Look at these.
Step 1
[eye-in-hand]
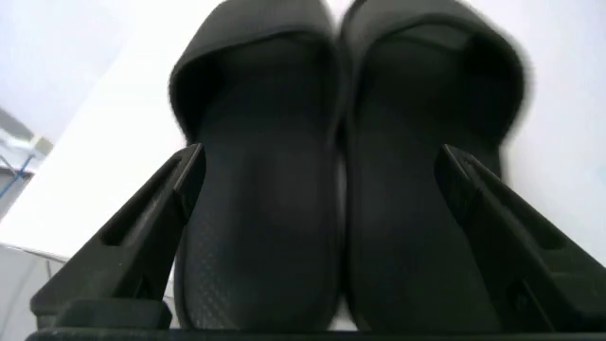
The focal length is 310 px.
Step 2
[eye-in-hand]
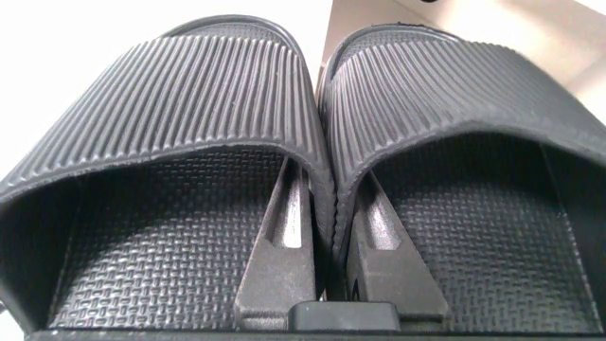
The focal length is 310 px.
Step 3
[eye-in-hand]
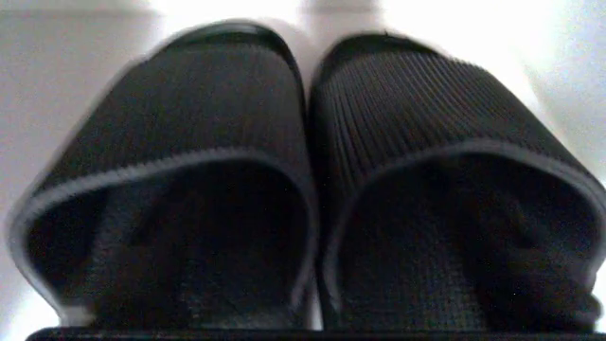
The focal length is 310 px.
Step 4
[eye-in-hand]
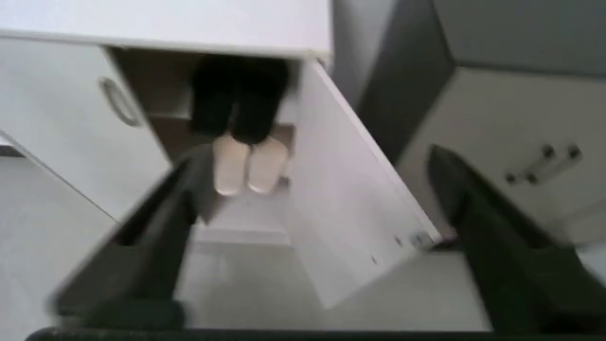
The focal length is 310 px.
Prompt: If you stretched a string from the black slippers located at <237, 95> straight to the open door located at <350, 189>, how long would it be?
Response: The actual distance between the black slippers located at <237, 95> and the open door located at <350, 189> is close to 35.2 centimetres.

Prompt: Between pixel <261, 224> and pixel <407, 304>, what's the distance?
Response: The distance of pixel <261, 224> from pixel <407, 304> is about 58.9 centimetres.

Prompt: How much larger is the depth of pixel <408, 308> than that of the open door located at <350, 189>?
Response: Pixel <408, 308> is farther from the camera than the open door located at <350, 189> by 63.4 centimetres.

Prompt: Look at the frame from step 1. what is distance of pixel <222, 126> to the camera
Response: Seen from the camera, pixel <222, 126> lies at a depth of 19.7 centimetres.

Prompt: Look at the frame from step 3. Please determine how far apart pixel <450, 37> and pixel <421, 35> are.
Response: From pixel <450, 37> to pixel <421, 35> it is 2.0 centimetres.

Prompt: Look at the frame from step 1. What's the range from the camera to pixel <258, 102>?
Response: Pixel <258, 102> appears at a camera distance of 20.0 centimetres.

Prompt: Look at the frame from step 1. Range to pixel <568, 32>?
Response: Pixel <568, 32> is at a depth of 23.7 centimetres.

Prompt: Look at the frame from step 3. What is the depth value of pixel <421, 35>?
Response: Looking through the camera, pixel <421, 35> is about 23.0 centimetres away.

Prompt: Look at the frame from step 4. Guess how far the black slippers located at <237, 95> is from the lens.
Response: The photo places the black slippers located at <237, 95> at a depth of 65.9 centimetres.

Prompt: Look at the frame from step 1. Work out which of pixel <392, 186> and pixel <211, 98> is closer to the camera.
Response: For pixel <392, 186> versus pixel <211, 98>, closer to the camera is pixel <392, 186>.

